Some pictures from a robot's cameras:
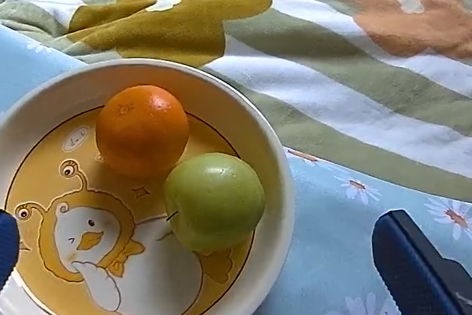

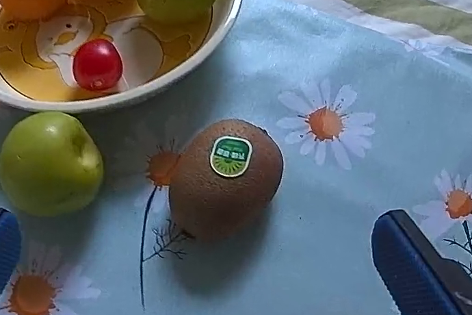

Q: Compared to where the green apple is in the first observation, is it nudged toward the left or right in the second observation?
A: left
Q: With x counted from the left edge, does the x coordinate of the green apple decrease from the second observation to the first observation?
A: no
